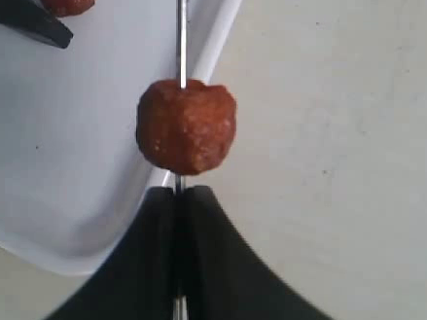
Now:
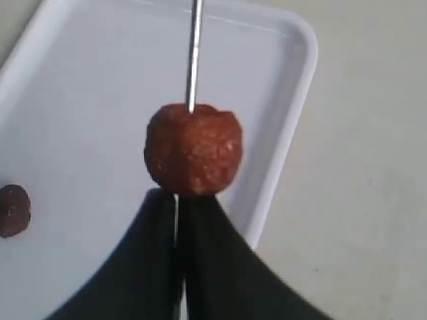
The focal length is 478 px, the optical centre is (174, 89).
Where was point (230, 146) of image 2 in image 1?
moved
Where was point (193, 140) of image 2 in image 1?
moved
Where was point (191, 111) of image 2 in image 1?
moved
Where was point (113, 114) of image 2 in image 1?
out of view
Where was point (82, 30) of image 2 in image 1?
out of view
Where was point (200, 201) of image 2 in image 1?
on the gripper
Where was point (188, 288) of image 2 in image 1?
on the gripper
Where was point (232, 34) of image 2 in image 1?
out of view
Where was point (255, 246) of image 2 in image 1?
out of view
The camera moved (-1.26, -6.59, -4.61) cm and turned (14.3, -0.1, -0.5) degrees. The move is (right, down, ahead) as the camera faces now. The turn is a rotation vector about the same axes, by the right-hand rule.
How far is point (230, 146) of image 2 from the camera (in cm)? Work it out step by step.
Match in image 1: it moved, so can't triangulate
Estimated depth ≈ 10.2 cm
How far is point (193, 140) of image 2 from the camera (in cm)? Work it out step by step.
Match in image 1: it moved, so can't triangulate
Estimated depth ≈ 9.8 cm
